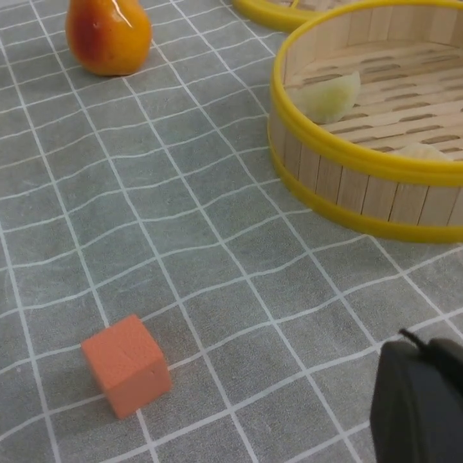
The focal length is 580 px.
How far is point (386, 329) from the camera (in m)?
0.357
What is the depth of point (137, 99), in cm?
54.5
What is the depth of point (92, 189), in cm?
46.2
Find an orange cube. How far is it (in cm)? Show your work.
Pixel: (121, 351)
Endpoints: (106, 327), (149, 402)
Size in pixels = √((149 - 106)² + (402 - 327)²) = 86 px
Actual size ≈ 4.8 cm
Distance = focal length × actual size / size in pixels = 580 × 4.8 / 86 = 32.4 cm
